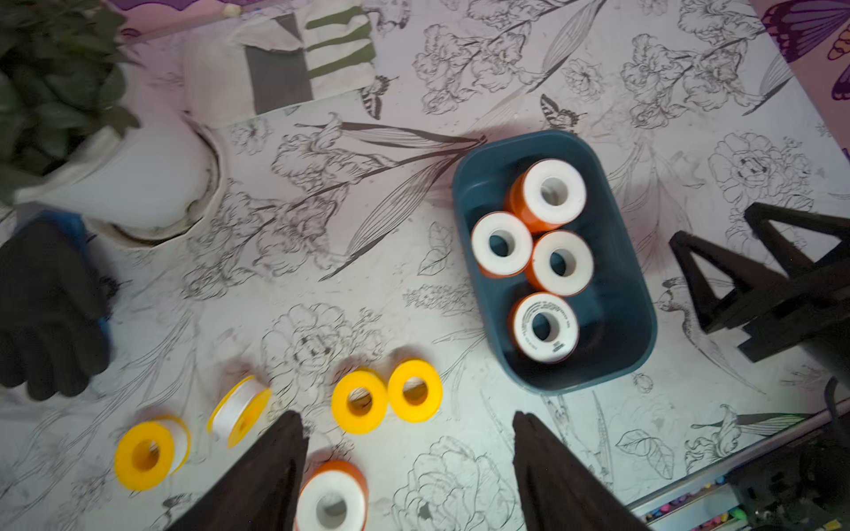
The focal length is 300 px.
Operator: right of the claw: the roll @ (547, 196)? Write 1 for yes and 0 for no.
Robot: 1
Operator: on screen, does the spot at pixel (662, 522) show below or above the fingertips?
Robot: below
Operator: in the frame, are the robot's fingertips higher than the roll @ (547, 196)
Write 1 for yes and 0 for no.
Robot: 0
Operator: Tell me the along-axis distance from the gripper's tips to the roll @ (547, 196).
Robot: approx. 27.0cm
